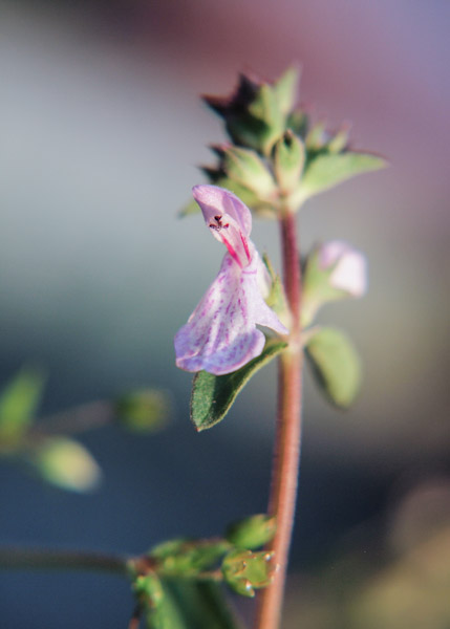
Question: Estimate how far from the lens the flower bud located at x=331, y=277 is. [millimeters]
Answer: 85

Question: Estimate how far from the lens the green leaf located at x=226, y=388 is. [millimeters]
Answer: 67

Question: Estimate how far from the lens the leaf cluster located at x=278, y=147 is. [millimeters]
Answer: 73

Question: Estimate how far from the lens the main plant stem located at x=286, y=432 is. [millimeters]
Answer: 72

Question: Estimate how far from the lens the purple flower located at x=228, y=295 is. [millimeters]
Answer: 72

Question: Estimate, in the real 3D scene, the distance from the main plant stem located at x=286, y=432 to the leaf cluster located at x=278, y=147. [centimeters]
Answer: 2

